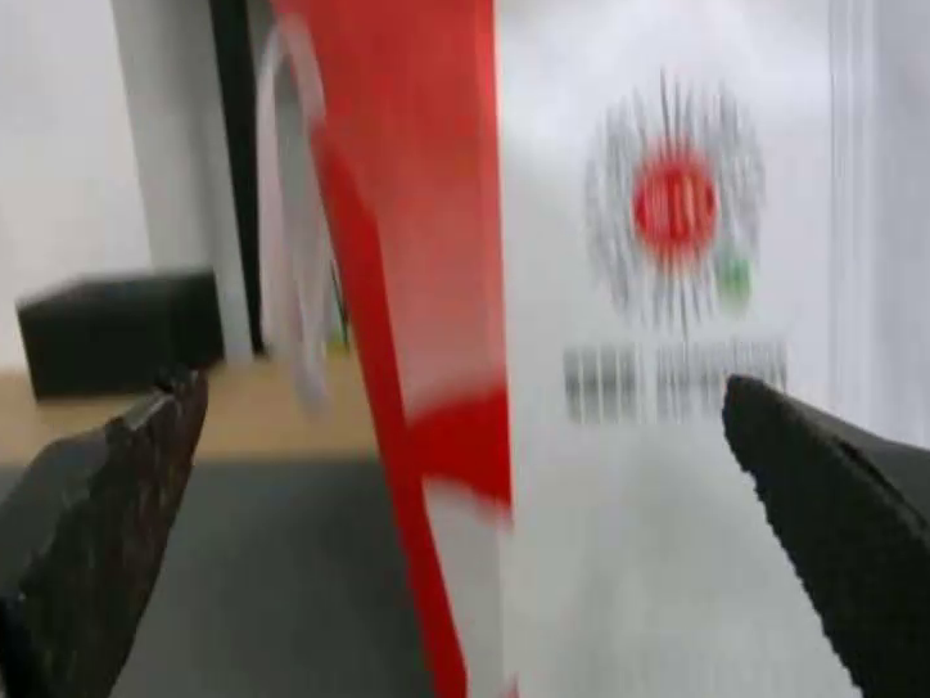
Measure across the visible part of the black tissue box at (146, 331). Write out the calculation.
Physical size ≈ 23.2 cm
Edges: (24, 345), (220, 323)
Size in pixels = sqrt((220 - 24)^2 + (345 - 323)^2) = 197 px
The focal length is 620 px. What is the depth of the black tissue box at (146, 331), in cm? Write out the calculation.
Depth = focal length * physical size / size in pixels = 620 * 23.2 / 197 = 73.0 cm
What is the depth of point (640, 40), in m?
0.167
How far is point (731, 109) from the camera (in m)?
0.165
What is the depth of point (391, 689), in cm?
33.9
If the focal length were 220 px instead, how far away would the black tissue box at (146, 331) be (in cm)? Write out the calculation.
Depth = focal length * physical size / size in pixels = 220 * 23.2 / 197 = 25.9 cm
